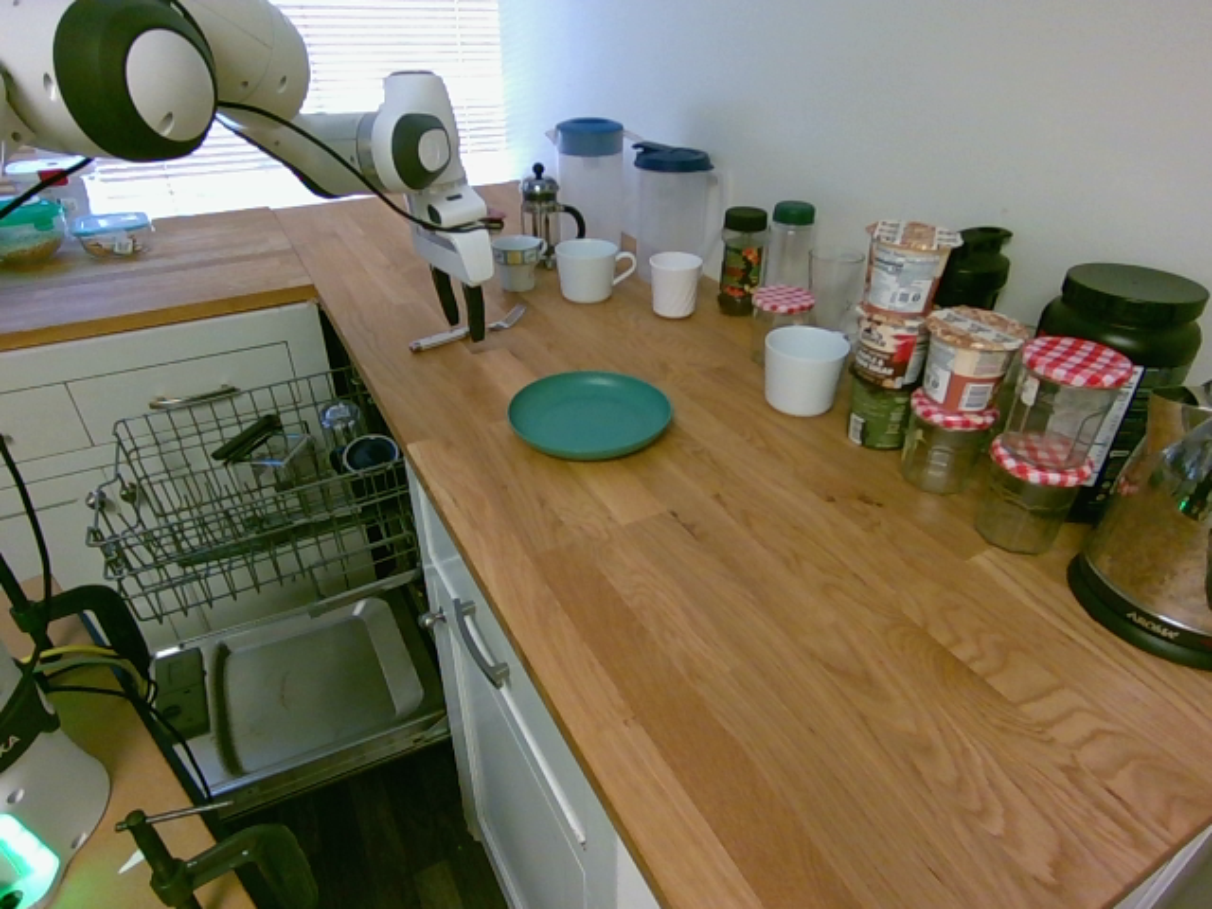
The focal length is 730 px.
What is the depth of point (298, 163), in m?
0.850
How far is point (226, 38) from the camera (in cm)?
58.1
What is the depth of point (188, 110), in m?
0.503
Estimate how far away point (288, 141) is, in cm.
81.4
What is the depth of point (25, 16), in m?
0.460
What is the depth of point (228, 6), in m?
0.574
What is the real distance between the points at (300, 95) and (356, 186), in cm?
21.0
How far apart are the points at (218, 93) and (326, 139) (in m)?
0.244
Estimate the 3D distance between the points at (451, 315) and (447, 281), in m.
0.053
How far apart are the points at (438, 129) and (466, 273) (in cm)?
17.3
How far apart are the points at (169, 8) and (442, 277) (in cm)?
59.6
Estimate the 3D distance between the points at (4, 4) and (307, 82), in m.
0.239
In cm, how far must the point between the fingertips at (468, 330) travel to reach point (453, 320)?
4.2
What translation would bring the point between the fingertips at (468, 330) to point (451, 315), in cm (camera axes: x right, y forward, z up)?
-3.0, 1.9, 2.6
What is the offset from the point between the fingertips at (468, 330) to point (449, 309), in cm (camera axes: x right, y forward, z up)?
-3.1, 1.3, 3.4
